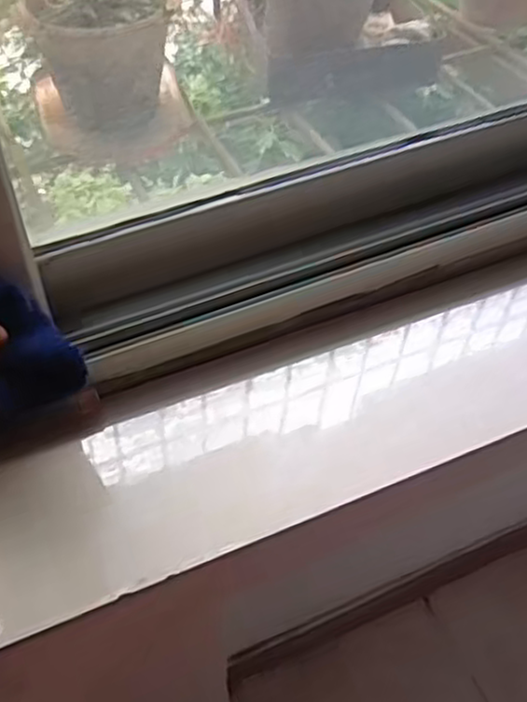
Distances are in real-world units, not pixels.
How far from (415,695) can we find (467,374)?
0.86 meters

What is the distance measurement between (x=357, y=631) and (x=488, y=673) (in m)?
0.21

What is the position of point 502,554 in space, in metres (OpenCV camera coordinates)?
(0.411, 0.349, 1.316)

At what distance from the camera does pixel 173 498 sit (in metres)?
0.50

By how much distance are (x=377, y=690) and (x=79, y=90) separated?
0.99 metres

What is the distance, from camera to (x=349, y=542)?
1.29 meters

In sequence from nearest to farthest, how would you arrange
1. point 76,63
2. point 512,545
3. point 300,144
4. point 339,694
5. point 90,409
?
point 90,409
point 76,63
point 300,144
point 339,694
point 512,545

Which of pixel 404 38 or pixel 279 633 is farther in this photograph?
pixel 279 633

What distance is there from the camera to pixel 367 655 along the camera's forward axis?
48.11 inches

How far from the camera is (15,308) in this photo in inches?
16.96

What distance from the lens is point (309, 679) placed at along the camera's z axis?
119.6 cm

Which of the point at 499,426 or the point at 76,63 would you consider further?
the point at 76,63

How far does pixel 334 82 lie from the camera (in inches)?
35.98

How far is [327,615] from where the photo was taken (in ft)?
4.04

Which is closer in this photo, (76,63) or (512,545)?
(76,63)

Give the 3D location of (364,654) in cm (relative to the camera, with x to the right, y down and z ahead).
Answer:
(16.1, 48.7, 122.2)

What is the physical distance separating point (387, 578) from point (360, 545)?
6.7 cm

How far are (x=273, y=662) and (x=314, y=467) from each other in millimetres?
797

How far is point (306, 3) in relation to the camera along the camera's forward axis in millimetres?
874

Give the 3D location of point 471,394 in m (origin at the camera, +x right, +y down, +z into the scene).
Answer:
(0.147, 0.030, 0.533)

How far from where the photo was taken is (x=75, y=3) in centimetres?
80.9

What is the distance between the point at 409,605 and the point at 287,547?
0.734 ft

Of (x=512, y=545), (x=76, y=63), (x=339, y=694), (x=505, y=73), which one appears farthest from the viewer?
(x=512, y=545)
